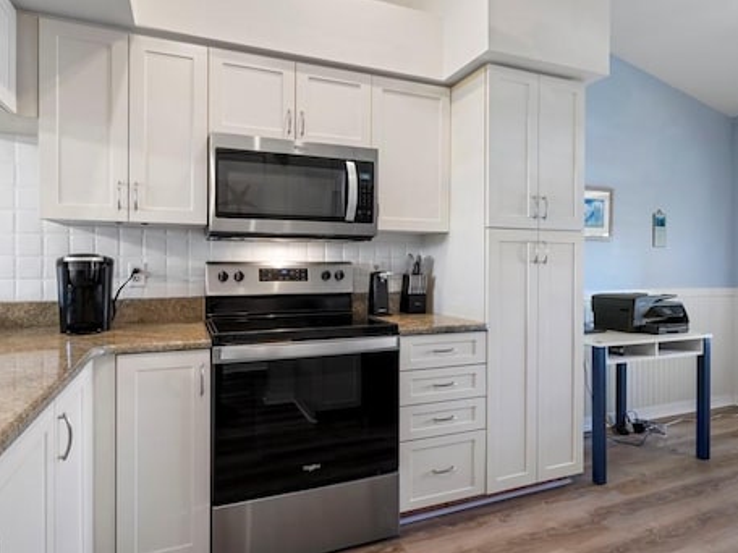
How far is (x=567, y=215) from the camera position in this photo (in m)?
2.59

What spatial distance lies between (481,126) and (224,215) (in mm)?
1363

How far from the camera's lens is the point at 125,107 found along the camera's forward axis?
78.1 inches

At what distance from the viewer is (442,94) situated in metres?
2.61

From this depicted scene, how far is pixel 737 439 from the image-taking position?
3434 mm

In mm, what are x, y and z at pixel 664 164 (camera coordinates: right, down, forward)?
(2442, -932, 3931)

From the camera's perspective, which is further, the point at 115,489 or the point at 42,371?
the point at 115,489

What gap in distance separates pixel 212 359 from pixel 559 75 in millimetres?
2283

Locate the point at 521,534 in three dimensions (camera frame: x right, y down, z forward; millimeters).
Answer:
(705, 1195, 2183)

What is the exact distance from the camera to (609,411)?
3.68m

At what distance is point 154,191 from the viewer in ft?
6.71

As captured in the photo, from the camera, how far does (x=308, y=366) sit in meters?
1.95

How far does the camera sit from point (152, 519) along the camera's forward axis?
1.77 metres

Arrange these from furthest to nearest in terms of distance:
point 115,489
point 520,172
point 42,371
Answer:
point 520,172
point 115,489
point 42,371

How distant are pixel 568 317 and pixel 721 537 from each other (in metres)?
1.18

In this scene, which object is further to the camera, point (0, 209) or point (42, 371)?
point (0, 209)

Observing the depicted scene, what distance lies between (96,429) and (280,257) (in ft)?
3.83

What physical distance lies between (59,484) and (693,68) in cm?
473

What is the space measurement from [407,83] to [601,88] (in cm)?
194

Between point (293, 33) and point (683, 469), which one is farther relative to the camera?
point (683, 469)

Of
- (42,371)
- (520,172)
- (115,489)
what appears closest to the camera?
(42,371)

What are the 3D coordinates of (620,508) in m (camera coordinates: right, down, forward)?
(1.29, 1.19, 2.42)

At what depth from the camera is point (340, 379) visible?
201cm
